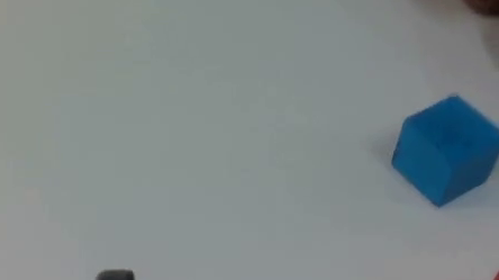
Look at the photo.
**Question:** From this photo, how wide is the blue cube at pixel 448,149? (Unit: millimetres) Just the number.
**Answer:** 72

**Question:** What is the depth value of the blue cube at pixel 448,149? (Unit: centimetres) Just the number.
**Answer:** 47.6

